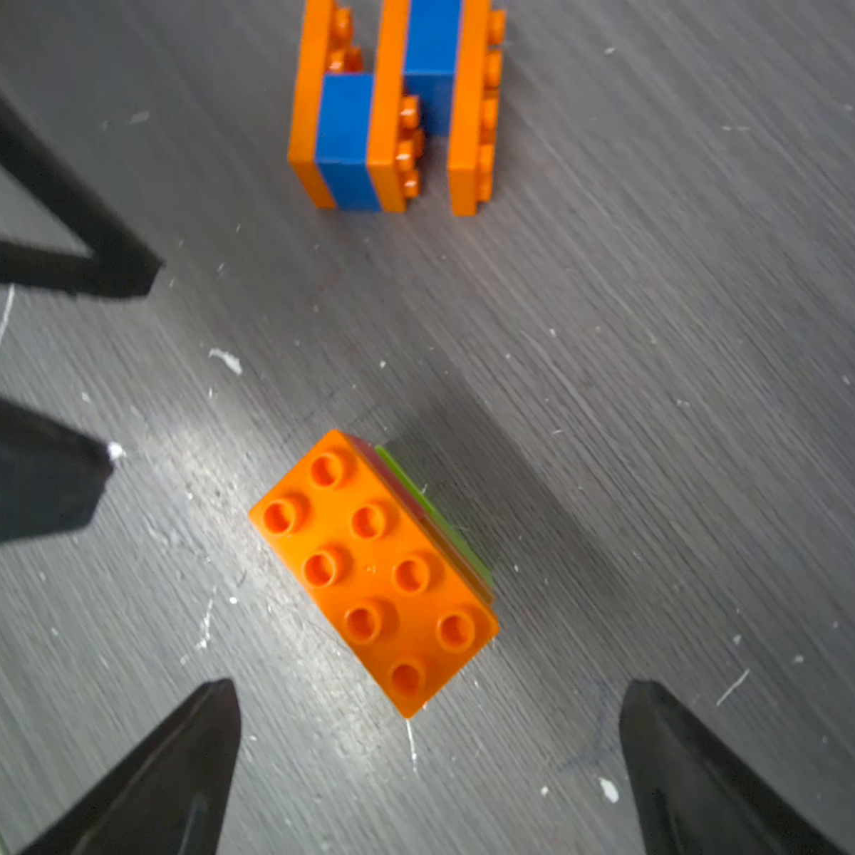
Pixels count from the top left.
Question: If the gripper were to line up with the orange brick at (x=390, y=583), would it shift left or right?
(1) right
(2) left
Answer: 2

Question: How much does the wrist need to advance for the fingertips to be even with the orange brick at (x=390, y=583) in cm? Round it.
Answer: 2 cm.

